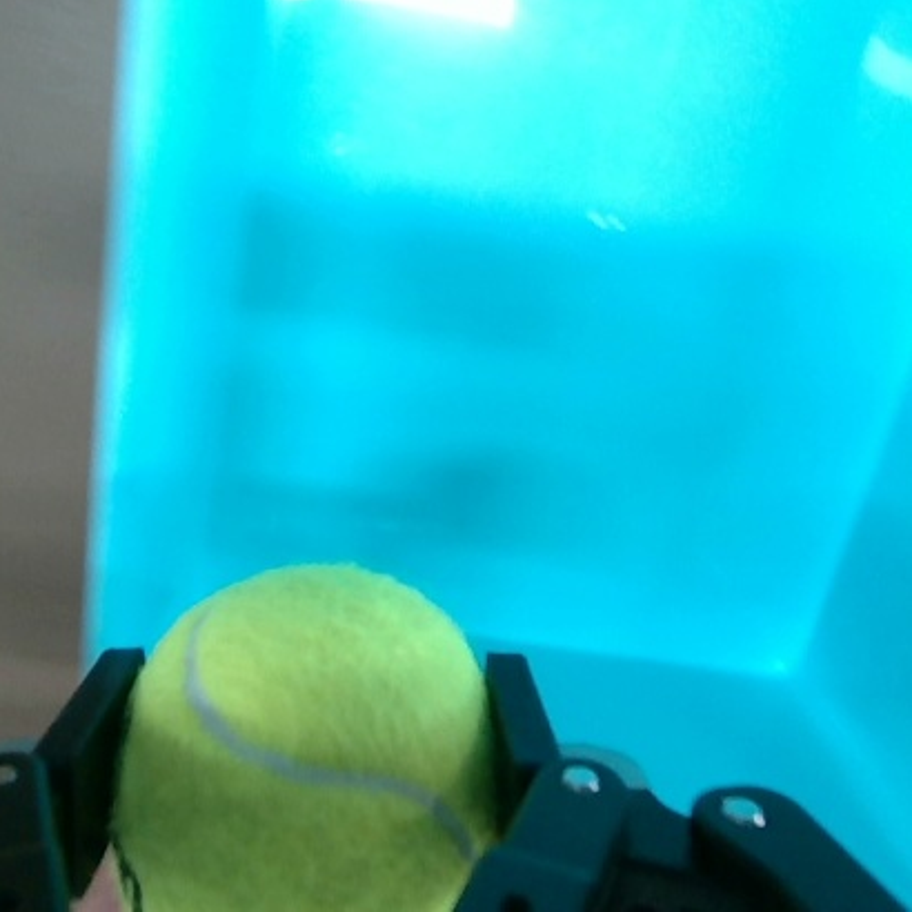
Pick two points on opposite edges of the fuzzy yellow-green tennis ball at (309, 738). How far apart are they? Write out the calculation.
Physical size ≈ 5.5 cm
Edges: (127, 738), (492, 738)
Size in pixels = 492 - 127 = 365 px
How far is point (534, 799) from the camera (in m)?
0.109
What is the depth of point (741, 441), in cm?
28.6
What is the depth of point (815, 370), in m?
0.278
